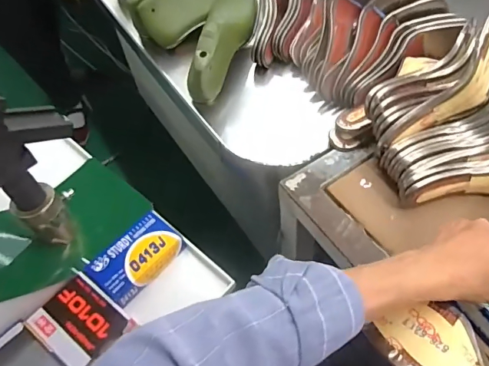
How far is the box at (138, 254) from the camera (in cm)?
58.3
